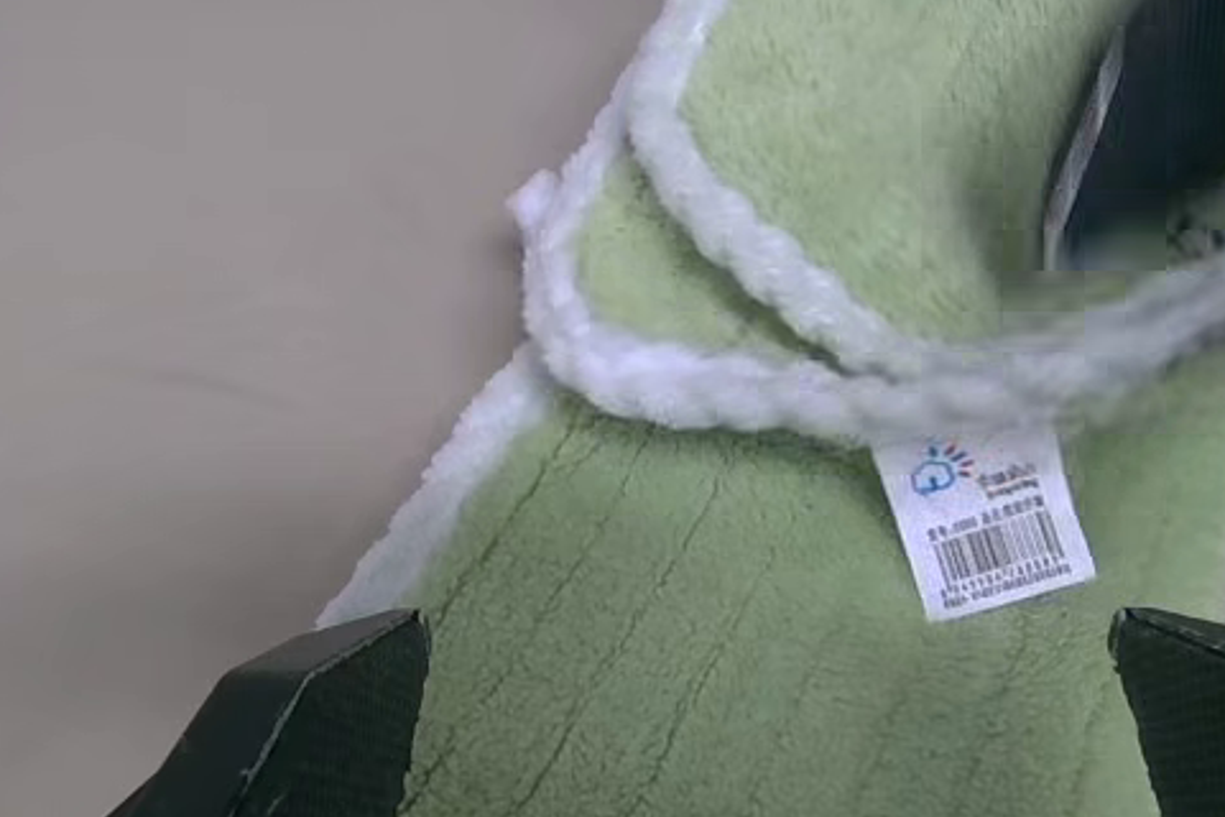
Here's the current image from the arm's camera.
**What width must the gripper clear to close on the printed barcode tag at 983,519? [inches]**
0.9 inches

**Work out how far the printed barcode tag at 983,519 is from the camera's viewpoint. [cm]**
14.0 centimeters

